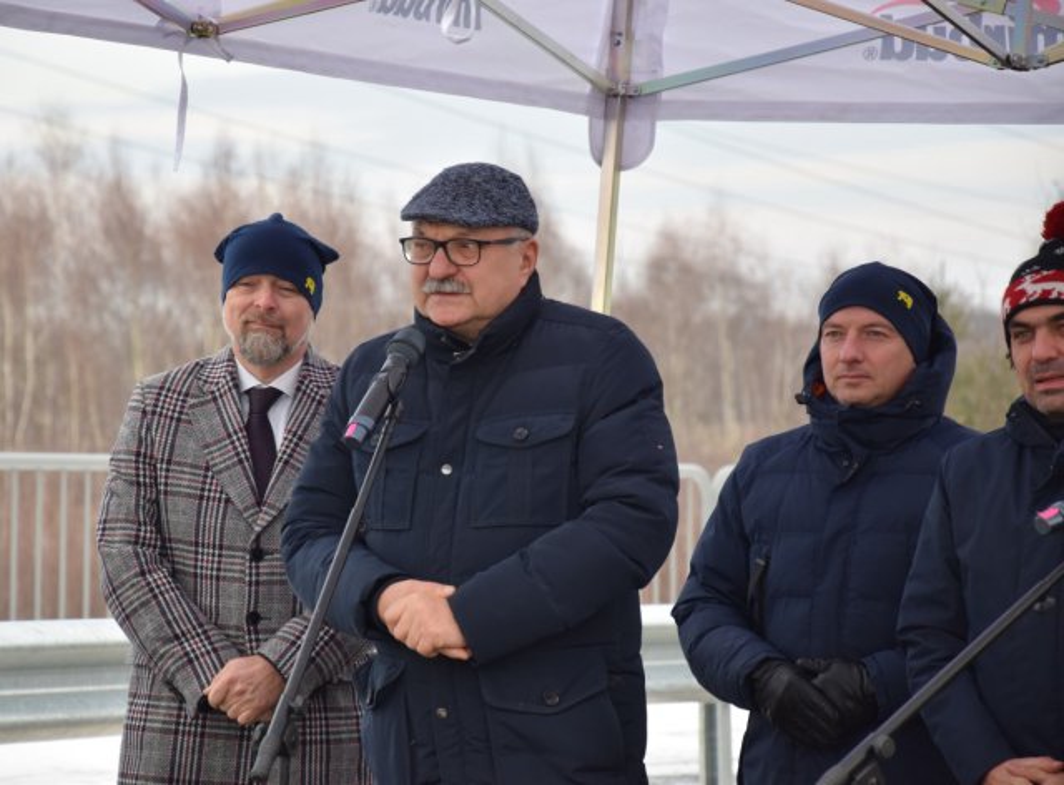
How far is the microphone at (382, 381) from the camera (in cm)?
564.7
